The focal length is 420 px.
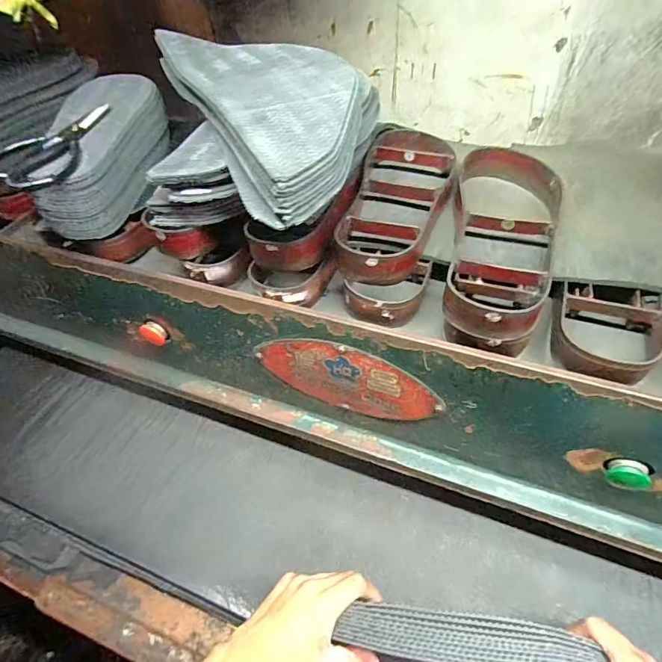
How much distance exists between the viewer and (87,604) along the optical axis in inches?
22.54

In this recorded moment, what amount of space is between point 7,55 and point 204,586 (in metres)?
0.79

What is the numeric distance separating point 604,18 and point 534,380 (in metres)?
1.23

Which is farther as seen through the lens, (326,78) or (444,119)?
(444,119)

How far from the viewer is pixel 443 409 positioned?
0.47 m

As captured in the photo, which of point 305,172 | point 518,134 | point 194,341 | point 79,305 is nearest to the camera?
point 305,172

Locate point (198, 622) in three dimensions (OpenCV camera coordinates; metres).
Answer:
(-0.183, 0.402, 0.573)

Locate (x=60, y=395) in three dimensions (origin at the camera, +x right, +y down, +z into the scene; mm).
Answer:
(-491, 118, 757)

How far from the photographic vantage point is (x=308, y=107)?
392 mm

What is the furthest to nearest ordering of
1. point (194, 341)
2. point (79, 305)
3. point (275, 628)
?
point (79, 305), point (194, 341), point (275, 628)

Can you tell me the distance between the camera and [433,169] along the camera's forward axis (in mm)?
549

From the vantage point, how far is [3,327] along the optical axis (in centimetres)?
76.8

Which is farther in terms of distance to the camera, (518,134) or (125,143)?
(518,134)

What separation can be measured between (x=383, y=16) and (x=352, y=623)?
4.955 ft

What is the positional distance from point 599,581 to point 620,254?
0.41 metres

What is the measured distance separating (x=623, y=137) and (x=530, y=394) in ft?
4.22

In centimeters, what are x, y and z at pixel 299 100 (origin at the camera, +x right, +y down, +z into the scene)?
(-3.0, -22.2, 40.0)

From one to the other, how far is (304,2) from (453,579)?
156.4 cm

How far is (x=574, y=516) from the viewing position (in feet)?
1.61

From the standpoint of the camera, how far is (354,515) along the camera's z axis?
60.7 cm

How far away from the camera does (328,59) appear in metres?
0.46

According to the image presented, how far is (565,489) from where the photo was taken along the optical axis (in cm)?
48.6

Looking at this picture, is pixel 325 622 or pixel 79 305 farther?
pixel 79 305
